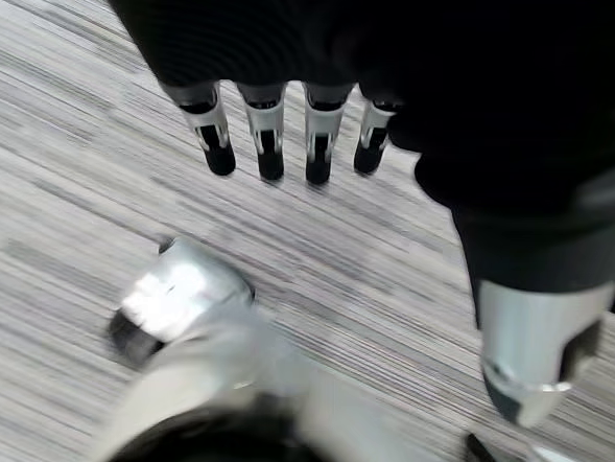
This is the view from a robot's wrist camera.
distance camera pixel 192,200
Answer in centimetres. Measured from the camera, pixel 192,200 is 60.7 centimetres away.
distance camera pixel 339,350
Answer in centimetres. The camera depth at pixel 339,350 is 58.8 centimetres.
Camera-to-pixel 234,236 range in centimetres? Measured from the camera, pixel 234,236 is 60.3 centimetres away.
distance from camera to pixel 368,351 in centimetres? The estimated depth of pixel 368,351 from the camera is 59.5 centimetres.
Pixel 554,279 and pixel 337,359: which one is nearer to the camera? Between pixel 554,279 and pixel 337,359, the one more in the foreground is pixel 554,279.
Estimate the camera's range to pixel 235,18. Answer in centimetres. Along the camera's viewing axis, pixel 235,18 is 5.5 centimetres out.
